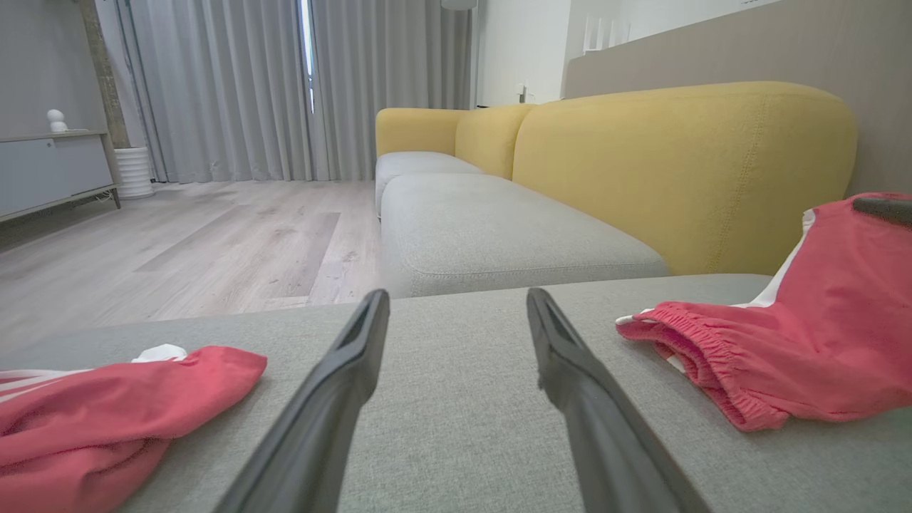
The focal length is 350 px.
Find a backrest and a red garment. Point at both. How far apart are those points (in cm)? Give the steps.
Backrest: pixel (698, 164), depth ≈ 68.2 cm
Red garment: pixel (90, 422), depth ≈ 15.9 cm
Gap in the image plane ≈ 72.1 cm
Depth gap = 68.2 − 15.9 = 52.3 cm
Distance = √(gap in the image plane² + depth gap²) = √(72.1² + 52.3²) = 89.1 cm
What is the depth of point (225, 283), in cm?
128.5
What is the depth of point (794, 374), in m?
0.230
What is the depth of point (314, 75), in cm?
310.3
